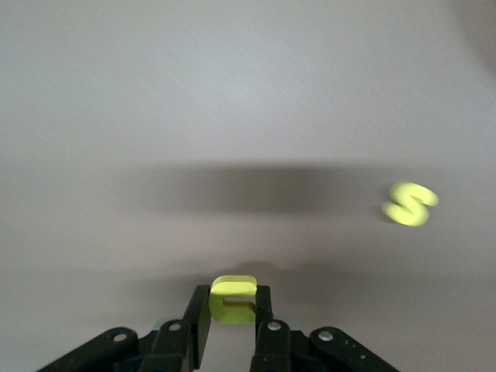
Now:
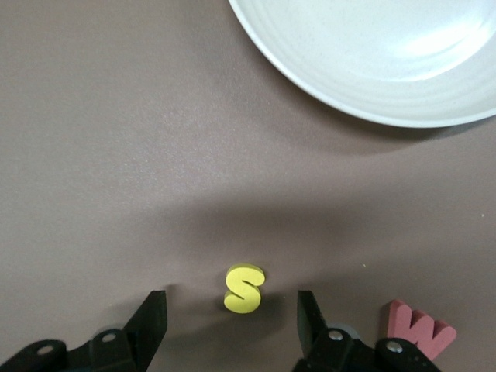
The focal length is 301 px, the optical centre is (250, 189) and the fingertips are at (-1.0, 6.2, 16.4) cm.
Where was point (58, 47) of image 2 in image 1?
out of view
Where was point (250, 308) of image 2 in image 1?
[419, 222]
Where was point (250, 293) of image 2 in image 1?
[420, 209]
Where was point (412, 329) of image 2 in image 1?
out of view
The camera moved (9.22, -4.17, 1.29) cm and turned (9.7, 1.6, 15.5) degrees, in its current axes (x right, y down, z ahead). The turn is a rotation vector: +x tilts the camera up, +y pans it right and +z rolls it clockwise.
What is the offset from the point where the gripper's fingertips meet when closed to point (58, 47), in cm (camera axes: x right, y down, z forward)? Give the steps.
Same point in image 1: out of view, so can't triangulate
Depth by eye ≈ 15.9 cm
Right of the camera ≈ -10.3 cm
Down from the camera ≈ -7.6 cm
From the fingertips = (right, down, depth) - fingertips = (-10.3, -7.6, 15.9) - (-1.0, 6.2, 16.4) = (-9.3, -13.8, -0.5) cm
Between the fingers? no
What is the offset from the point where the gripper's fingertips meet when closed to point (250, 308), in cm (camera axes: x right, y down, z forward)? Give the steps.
Same point in image 1: (419, 222)
Lens distortion: small
With the camera's turn undone = (419, 222) rotated by (-9.7, -1.6, -15.5) degrees = (421, 227)
Shift in x = 421 - 250 = 171 px
Pixels from centre = 421 - 250 = 171 px
Depth = (focal length × move right - pixels from centre × move ahead) / shift = (301 × 9.22 - 171 × 1.29) / 171 = (2775.22 - 220.59) / 171 = 2554.63 / 171 = 14.9 cm
Right of the camera = (x - centre x) × depth / focal length = (250 - 250) × 14.9 / 301 = 0.0 cm
Down from the camera = (y - centre y) × depth / focal length = (308 - 189) × 14.9 / 301 = 5.9 cm
From the fingertips = (right, down, depth) - fingertips = (0.0, 5.9, 14.9) - (-1.0, 6.2, 16.4) = (1.0, -0.3, -1.5) cm
Between the fingers? yes
